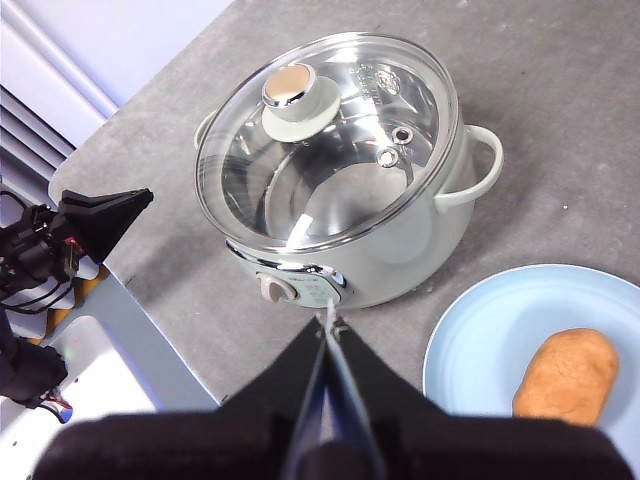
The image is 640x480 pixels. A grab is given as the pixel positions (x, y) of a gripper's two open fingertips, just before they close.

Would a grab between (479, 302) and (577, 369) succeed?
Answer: No

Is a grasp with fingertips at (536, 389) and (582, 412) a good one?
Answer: No

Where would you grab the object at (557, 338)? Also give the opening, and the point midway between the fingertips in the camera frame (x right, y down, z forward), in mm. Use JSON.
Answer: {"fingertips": [[517, 357], [622, 408]], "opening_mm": 73, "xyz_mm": [174, 104, 330]}

